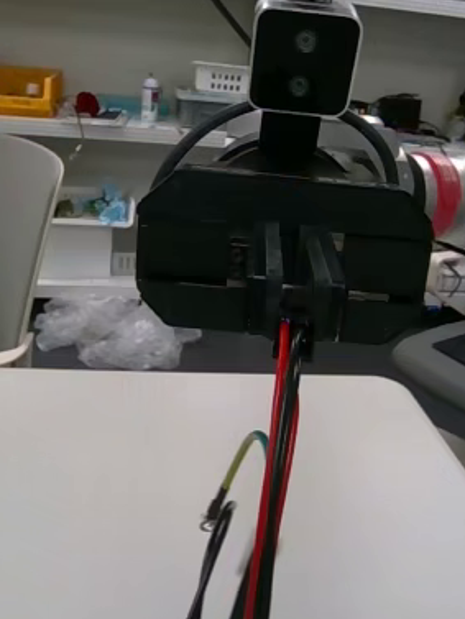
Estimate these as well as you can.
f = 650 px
Can you tell how far the spot at (416, 105) is from the camera? 2.97 metres
Can you tell how far the spot at (76, 325) is from the camera? 2.54 metres
Can you tell how far the spot at (25, 120) is from the camera? 2.32 metres
Can you tell how far the spot at (336, 593) is from the camera? 0.63 metres
